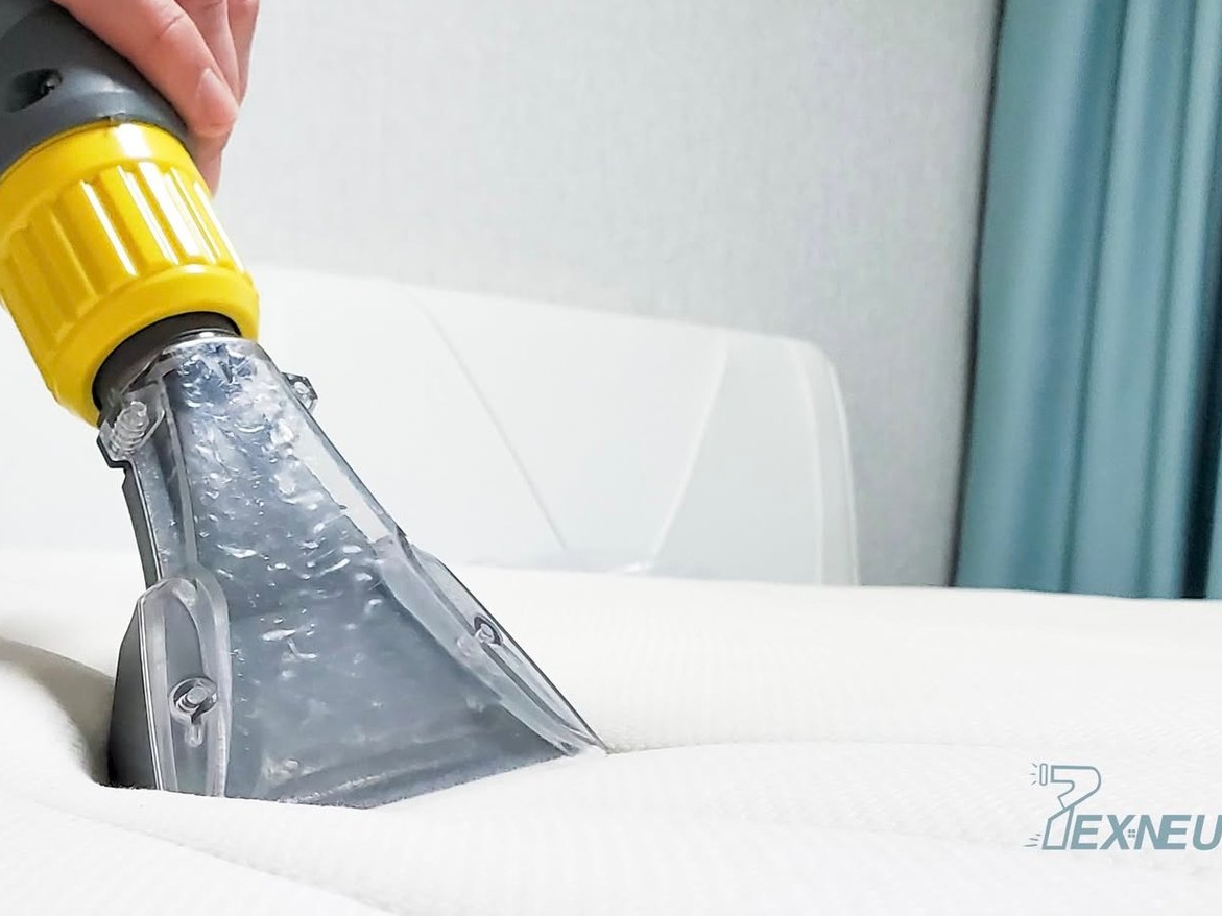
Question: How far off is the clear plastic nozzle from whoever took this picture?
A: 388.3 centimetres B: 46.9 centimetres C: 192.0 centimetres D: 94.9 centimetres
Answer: B

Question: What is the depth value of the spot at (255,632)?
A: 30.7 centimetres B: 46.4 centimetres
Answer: B

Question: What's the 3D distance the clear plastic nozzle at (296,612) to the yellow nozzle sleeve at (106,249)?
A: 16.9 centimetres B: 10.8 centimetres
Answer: B

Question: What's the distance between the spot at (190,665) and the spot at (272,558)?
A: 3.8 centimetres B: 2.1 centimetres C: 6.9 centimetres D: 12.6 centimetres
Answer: A

